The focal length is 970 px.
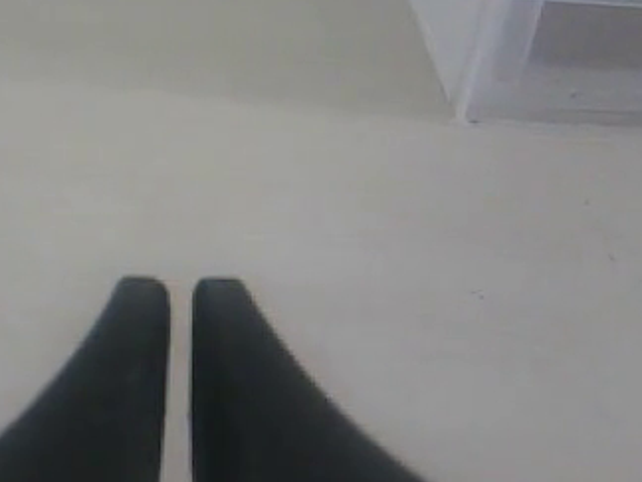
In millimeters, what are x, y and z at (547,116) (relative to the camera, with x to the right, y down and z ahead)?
(110, -62, 494)

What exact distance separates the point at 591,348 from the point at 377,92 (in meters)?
0.172

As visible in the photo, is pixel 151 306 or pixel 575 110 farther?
pixel 575 110

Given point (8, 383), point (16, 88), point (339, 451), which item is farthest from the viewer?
point (16, 88)

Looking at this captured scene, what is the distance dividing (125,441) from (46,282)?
0.963 ft

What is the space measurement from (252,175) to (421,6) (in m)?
0.180

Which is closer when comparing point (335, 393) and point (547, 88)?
point (335, 393)

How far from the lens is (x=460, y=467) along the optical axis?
13.10 inches

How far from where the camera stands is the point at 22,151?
0.413 metres

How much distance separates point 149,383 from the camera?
9.0cm

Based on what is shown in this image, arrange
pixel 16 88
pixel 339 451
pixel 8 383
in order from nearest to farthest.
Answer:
pixel 339 451, pixel 8 383, pixel 16 88

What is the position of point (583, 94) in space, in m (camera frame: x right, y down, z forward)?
(0.126, -0.072, 0.489)

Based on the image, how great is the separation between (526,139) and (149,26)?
201 mm

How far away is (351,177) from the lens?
0.437 metres

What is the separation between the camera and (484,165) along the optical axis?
1.505 feet

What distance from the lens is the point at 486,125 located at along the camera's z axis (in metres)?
0.485

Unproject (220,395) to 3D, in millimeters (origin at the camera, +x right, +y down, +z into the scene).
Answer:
(-9, 13, 88)

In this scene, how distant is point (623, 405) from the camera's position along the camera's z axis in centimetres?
36.5

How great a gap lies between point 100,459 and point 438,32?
462 millimetres

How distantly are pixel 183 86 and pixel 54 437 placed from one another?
40.6 cm

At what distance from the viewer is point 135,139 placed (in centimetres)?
43.2

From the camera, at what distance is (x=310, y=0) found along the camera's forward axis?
557 mm

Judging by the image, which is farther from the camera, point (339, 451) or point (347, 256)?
point (347, 256)
